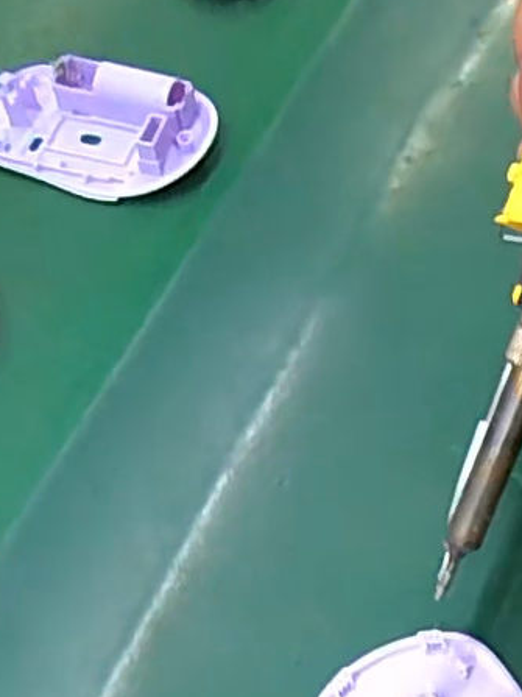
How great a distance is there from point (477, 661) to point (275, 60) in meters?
0.260

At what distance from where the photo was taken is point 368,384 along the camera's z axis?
280mm

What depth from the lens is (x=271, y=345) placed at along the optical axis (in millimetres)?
286

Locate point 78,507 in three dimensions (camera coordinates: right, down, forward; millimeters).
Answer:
(-55, 48, 258)

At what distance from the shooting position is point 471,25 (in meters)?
0.361

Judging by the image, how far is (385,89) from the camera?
0.347 metres

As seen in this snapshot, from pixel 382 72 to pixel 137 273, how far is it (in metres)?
0.126

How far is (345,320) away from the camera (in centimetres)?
29.1

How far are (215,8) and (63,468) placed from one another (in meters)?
0.217

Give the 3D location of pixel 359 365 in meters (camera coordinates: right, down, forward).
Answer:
(0.032, 0.006, 0.284)

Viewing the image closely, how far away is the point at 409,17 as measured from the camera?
355mm

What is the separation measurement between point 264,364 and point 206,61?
16.0 cm

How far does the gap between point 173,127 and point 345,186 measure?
0.224 feet

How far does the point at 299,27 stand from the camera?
0.384 m

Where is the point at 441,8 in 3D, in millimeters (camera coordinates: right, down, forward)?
(71, -134, 360)

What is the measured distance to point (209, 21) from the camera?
378 millimetres

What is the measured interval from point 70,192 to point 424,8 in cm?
15.8

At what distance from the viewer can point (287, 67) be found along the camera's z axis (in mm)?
380
